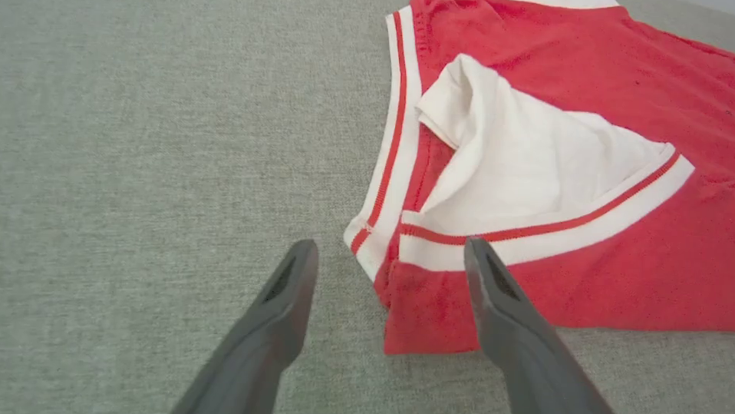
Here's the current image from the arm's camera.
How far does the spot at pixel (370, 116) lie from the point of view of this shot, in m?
0.18 m

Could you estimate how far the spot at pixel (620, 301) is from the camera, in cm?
15 cm

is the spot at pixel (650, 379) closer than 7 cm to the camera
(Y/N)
N

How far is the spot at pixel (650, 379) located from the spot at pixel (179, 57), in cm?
26 cm

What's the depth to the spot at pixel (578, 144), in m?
0.15 m

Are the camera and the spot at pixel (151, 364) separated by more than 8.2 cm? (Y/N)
Y

